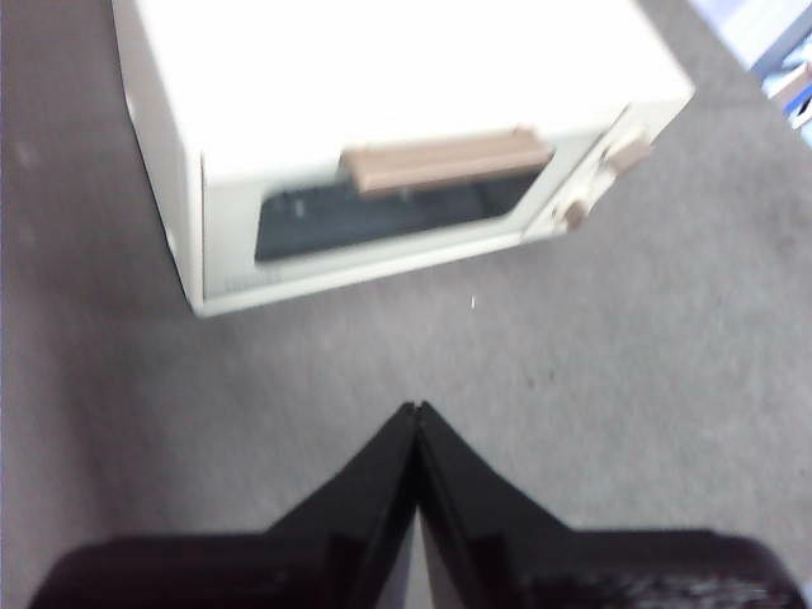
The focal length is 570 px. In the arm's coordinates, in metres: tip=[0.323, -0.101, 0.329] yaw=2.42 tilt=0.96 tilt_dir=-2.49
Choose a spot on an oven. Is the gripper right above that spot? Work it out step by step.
Oven: pixel (382, 140)
Spot straight below the gripper: (290, 605)
Error right in the image ≈ 0.010 m
Error up in the image ≈ 0.215 m
Image right, in the arm's axes = (cos(yaw), sin(yaw)) = (cos(2.42), sin(2.42)) = (-0.751, 0.661)
Image up, in the arm's axes = (-sin(yaw), cos(yaw)) = (-0.661, -0.751)
Move = error right × image right + error up × image up = 0.010 × (-0.751, 0.661) + 0.215 × (-0.661, -0.751) = (-0.150, -0.155) m
Target = tip + move = (0.323, -0.101) + (-0.150, -0.155) = (0.173, -0.256) m
Distance to move = √((-0.150)² + (-0.155)²) = 0.216 m
Lined up (within 0.02 m)? 0.216 ≥ 0.02, so no
